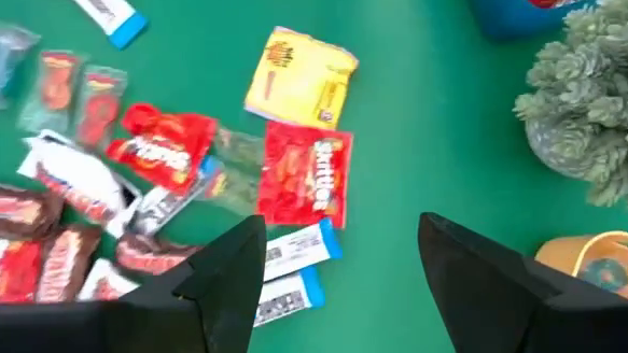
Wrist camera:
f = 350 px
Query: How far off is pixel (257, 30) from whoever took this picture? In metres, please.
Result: Pixel (257, 30) lies at roughly 0.307 m from the camera.
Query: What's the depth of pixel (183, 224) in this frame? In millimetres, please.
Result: Measured from the camera, pixel (183, 224) is 286 mm away.
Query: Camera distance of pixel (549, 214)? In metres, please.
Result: The distance from the camera to pixel (549, 214) is 0.304 m.
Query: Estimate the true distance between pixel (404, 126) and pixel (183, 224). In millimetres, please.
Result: The real-world distance between pixel (404, 126) and pixel (183, 224) is approximately 205 mm.
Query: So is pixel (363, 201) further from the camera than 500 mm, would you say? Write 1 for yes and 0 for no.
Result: 0
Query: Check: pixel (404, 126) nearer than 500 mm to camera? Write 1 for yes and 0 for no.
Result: 1
